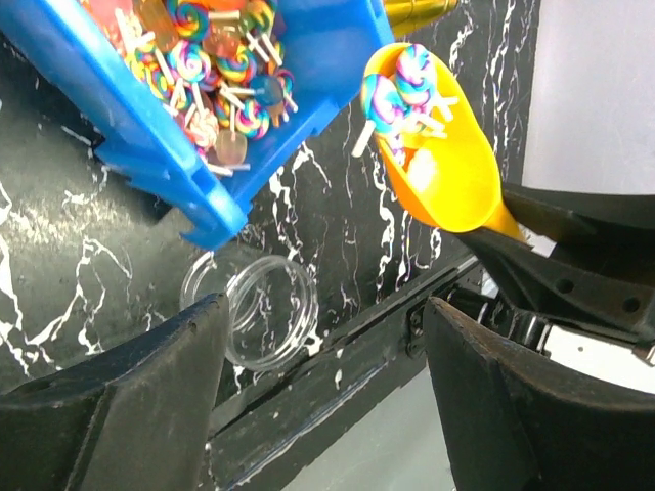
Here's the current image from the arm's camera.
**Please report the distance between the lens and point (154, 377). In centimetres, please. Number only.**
8.7

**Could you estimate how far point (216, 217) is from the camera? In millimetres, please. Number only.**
203

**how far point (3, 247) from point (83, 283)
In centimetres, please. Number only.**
4.8

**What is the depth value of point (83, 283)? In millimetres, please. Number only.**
274

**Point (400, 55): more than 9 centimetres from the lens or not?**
Yes.

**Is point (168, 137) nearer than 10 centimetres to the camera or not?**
No.

